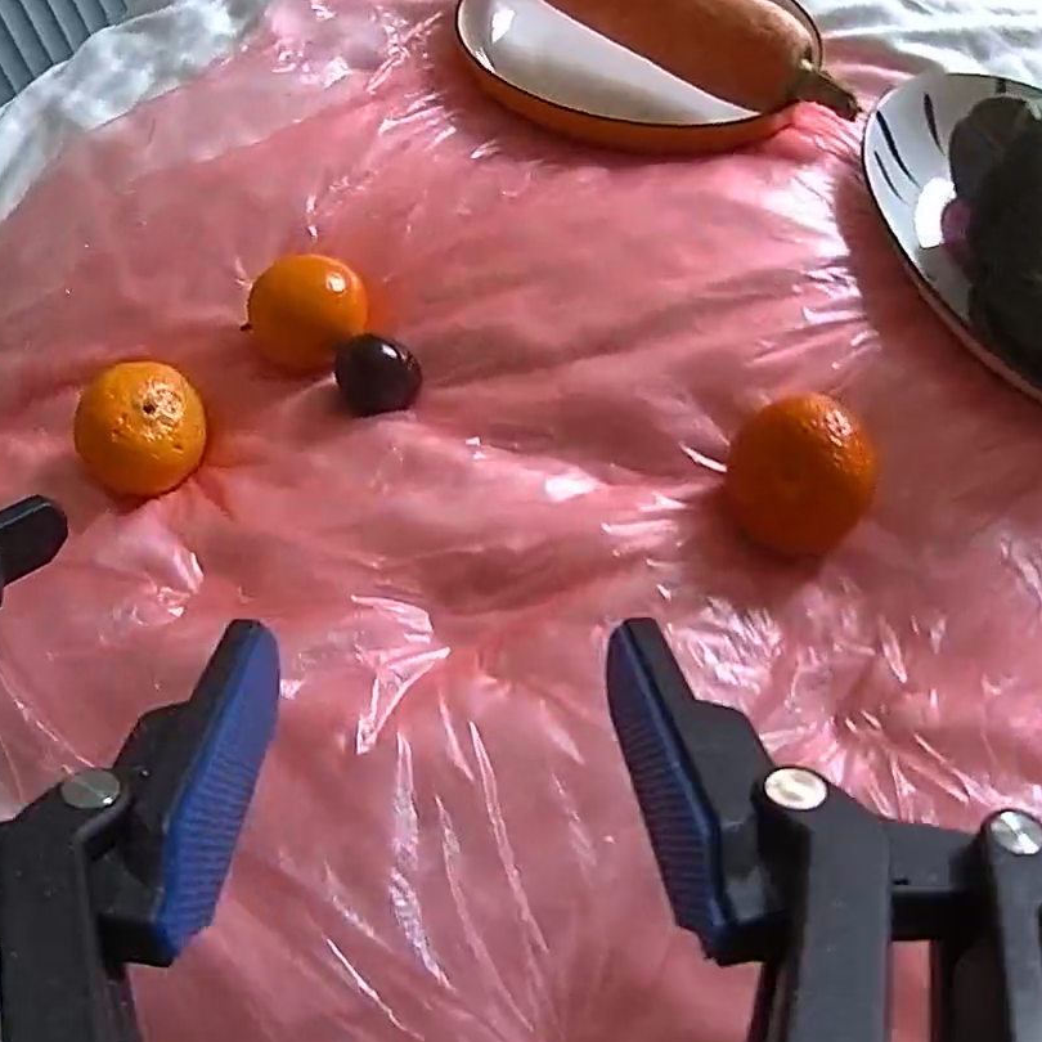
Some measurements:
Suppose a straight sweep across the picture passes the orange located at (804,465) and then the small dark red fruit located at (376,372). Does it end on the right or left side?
left
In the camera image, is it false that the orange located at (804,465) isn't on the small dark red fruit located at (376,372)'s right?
yes
